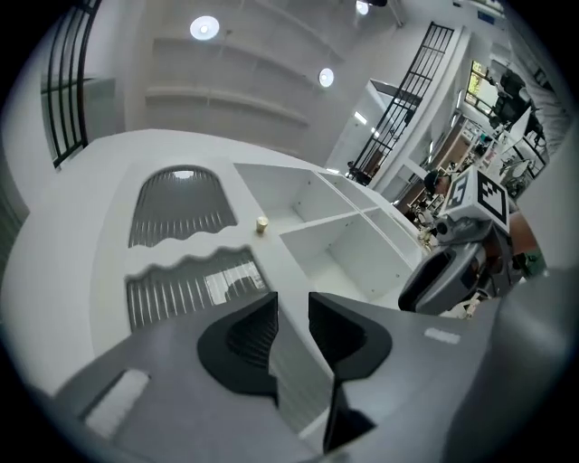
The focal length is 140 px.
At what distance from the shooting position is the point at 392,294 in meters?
0.426

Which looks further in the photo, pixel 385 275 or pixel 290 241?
pixel 385 275

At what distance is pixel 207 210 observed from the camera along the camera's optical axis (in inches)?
8.72

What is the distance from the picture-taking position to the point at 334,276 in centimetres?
53.2

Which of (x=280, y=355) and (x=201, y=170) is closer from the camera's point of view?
(x=280, y=355)

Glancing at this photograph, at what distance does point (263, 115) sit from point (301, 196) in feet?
13.495

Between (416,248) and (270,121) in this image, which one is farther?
(270,121)

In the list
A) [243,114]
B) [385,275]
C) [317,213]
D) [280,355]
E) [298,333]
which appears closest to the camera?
[280,355]

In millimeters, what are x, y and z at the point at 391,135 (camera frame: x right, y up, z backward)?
(3018, 2844, -3060)

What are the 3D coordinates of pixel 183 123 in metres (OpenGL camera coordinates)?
(-2.751, 2.721, -2.407)

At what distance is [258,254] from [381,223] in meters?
0.711

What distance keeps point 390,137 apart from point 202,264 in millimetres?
5137

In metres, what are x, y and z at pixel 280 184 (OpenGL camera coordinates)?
(-0.044, 0.200, -0.591)

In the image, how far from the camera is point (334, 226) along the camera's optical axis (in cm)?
42.4

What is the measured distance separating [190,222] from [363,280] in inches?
24.14

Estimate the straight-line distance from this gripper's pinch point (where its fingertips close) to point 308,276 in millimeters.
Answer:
403

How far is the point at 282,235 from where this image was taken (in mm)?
272

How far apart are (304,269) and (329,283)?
0.117 metres

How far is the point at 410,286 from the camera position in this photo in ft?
0.444

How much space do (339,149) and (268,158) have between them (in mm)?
4644

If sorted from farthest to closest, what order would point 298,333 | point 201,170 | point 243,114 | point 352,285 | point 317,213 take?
point 243,114 > point 317,213 > point 352,285 > point 201,170 > point 298,333

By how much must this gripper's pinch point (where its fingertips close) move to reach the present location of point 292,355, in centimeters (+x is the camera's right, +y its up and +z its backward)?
(-0.6, -9.1, -1.3)

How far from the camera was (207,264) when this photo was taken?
162mm

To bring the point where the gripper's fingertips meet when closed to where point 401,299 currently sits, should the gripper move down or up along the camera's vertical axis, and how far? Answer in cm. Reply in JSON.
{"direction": "down", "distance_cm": 3.6}

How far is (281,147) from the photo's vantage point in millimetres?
4295

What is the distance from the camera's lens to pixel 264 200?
0.605m

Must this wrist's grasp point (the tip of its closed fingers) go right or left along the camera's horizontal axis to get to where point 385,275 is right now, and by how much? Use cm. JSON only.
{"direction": "right", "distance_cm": 35.0}
